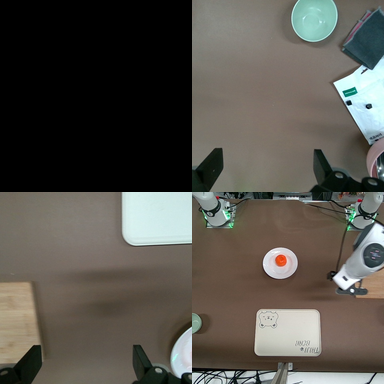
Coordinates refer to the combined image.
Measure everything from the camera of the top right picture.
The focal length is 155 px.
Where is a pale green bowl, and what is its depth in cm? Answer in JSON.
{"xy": [314, 19], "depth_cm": 44.4}
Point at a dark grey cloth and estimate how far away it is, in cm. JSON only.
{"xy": [373, 36], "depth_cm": 44.5}
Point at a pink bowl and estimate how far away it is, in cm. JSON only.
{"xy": [374, 154], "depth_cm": 46.7}
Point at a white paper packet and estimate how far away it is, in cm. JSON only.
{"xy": [378, 102], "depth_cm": 50.0}
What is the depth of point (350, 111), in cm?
51.2
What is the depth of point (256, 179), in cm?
59.7
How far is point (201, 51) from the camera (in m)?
0.489
